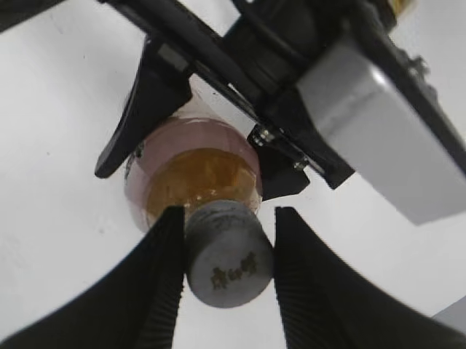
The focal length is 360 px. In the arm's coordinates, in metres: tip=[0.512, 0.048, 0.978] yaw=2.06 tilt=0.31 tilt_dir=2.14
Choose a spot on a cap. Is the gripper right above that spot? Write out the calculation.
Cap: pixel (229, 265)
Spot straight below the gripper: (231, 235)
Error right in the image ≈ -0.004 m
Error up in the image ≈ -0.003 m
Image right, in the arm's axes = (cos(yaw), sin(yaw)) = (cos(2.06), sin(2.06)) = (-0.470, 0.883)
Image up, in the arm's axes = (-sin(yaw), cos(yaw)) = (-0.883, -0.470)
Move = error right * image right + error up * image up = -0.004 * (-0.470, 0.883) + (-0.003) * (-0.883, -0.470) = (0.005, -0.002) m
Target = tip + move = (0.512, 0.048) + (0.005, -0.002) = (0.517, 0.046) m
Length of the move = sqrt(0.005^2 + (-0.002)^2) = 0.005 m
Lined up (within 0.02 m)? 0.005 < 0.02, so yes
